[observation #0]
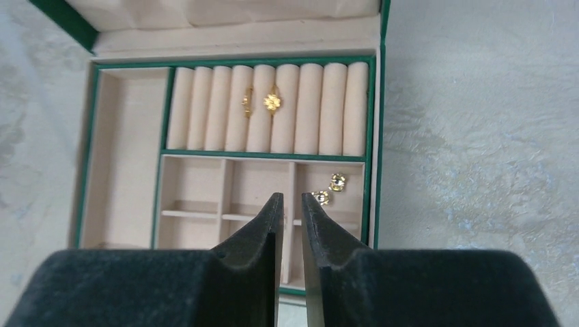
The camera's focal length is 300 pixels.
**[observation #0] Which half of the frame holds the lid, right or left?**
Left.

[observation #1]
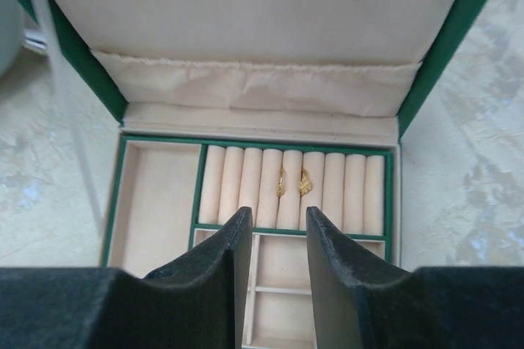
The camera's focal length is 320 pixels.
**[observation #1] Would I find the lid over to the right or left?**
Right.

